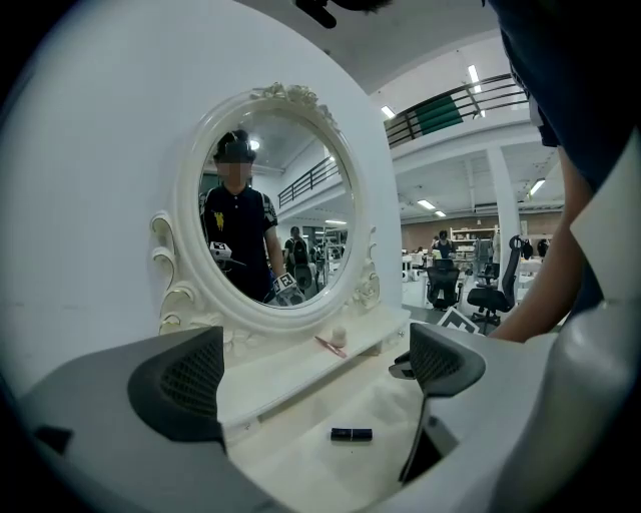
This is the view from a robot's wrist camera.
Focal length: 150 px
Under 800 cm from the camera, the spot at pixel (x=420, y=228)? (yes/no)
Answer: Yes.
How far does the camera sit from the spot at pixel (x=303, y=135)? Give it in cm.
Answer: 42.5 cm.
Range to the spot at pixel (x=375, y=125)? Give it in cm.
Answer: 72.1 cm.
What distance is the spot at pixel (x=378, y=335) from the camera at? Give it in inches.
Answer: 15.5 in.
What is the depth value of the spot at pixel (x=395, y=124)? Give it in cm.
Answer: 232.5 cm.
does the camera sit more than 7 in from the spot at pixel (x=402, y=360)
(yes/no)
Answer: Yes.
